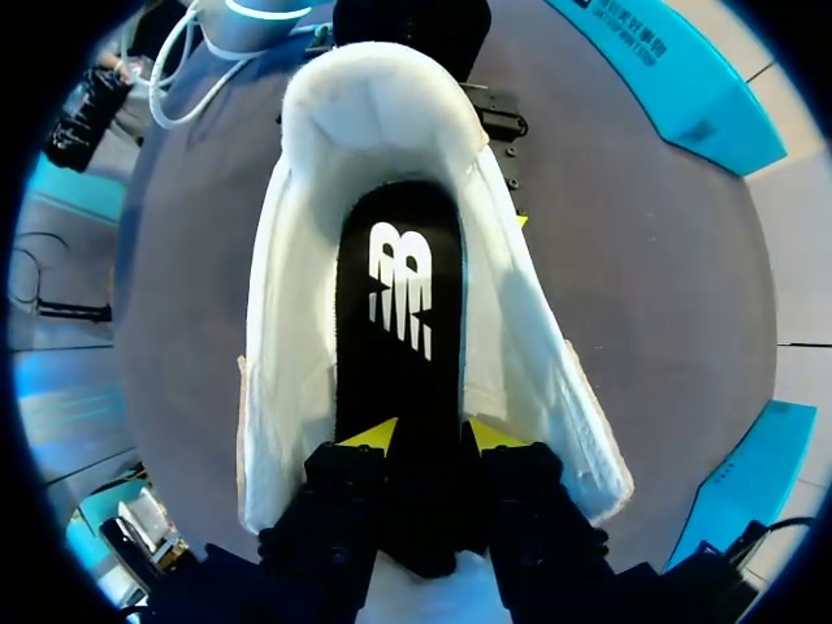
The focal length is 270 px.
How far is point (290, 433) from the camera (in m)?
0.081
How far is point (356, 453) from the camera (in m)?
0.082
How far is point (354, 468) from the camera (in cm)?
7.5
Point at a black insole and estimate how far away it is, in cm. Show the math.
Location: (399, 254)
Edge pixels: (338, 379), (459, 379)
Size in pixels = 459 - 338 = 121 px
Physical size ≈ 5.5 cm
Distance from the camera = focal length × physical size / size in pixels = 270 × 5.5 / 121 = 12.3 cm
